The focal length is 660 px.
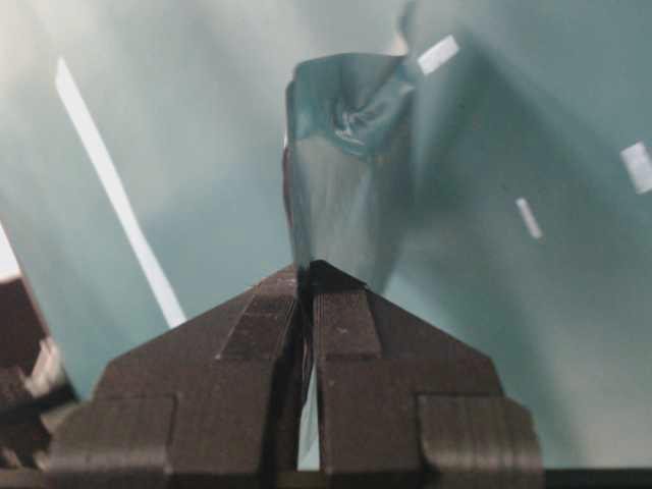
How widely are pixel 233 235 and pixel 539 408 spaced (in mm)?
177

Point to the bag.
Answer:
(342, 172)

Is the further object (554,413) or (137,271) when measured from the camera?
(137,271)

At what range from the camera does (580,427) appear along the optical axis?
290 mm

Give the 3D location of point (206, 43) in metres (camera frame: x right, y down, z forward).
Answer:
(-0.060, -0.110, 0.346)

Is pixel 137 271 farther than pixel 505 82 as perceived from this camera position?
Yes

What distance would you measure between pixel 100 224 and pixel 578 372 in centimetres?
28.2

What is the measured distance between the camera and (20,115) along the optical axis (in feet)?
1.382

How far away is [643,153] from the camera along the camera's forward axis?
0.257 meters

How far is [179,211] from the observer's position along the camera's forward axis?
1.227 ft

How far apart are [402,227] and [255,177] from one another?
0.281 ft

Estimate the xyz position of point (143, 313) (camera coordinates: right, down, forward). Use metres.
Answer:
(-0.108, 0.036, 0.401)

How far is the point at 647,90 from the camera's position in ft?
0.828

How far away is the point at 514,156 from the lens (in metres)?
0.281

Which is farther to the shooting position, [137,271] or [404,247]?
[137,271]

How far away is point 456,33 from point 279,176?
11.2 cm

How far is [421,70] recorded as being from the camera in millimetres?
292

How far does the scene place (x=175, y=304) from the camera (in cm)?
38.7
